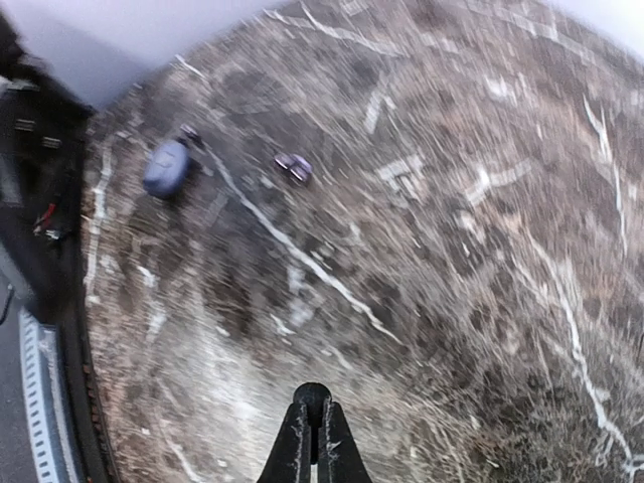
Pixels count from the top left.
**Depth check: which is nearer the camera, the point at x=448, y=98 or the point at x=335, y=443?**
point at x=335, y=443

**Depth check: which is nearer the camera, the point at x=203, y=448 or the point at x=112, y=57?**
point at x=203, y=448

**Depth check: which is nearer the camera, the point at x=446, y=185 or the point at x=509, y=416?**
point at x=509, y=416

